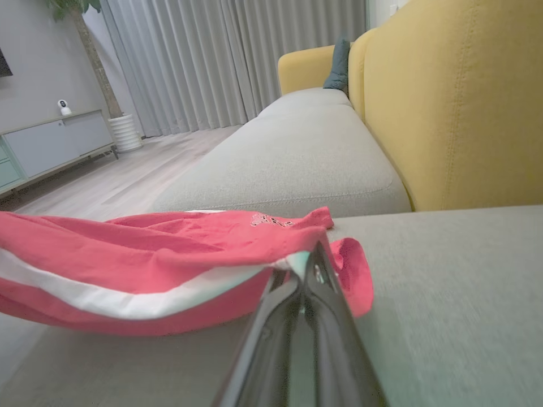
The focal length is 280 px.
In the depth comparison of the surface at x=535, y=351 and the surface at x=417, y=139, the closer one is the surface at x=535, y=351.
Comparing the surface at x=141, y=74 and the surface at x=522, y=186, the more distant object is the surface at x=141, y=74.
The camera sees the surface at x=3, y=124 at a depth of 2.406 metres.
